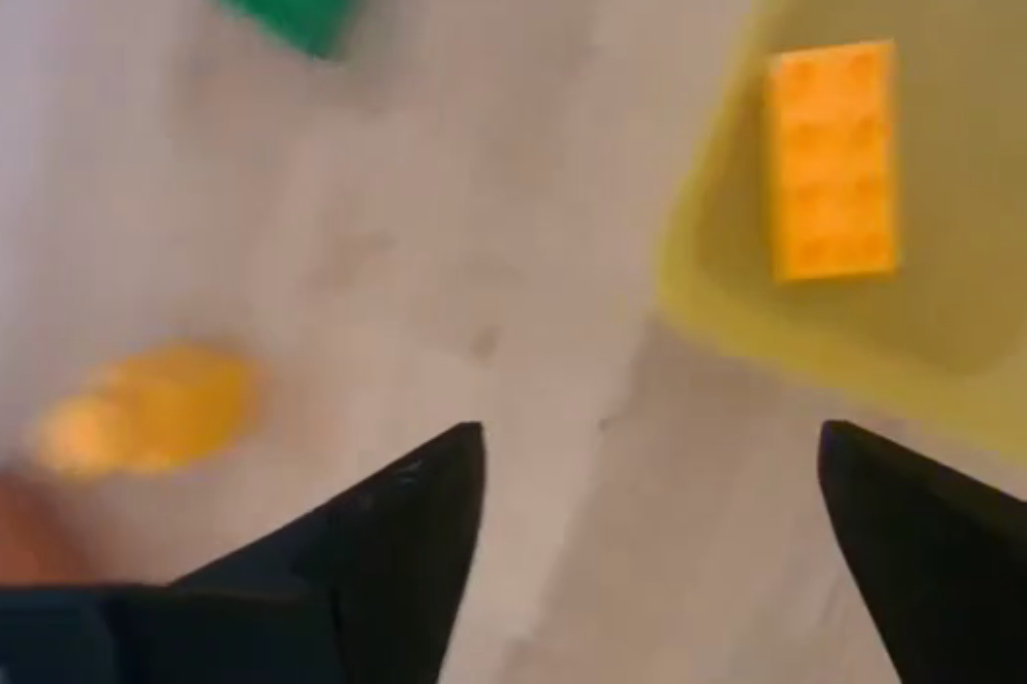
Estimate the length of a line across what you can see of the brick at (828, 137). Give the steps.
Physical span: about 6.4 cm
Edge pixels: (827, 46), (832, 278)
Span in pixels = sqrt((832 - 827)^2 + (278 - 46)^2) = 232 px
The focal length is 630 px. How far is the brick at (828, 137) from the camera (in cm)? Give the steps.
Depth = focal length * physical span / span in pixels = 630 * 6.4 / 232 = 17.4 cm
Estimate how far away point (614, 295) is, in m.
0.215
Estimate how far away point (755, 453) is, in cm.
21.8
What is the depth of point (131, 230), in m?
0.237
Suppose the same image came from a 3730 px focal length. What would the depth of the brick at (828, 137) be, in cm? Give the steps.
Depth = focal length * physical span / span in pixels = 3730 * 6.4 / 232 = 102.9 cm
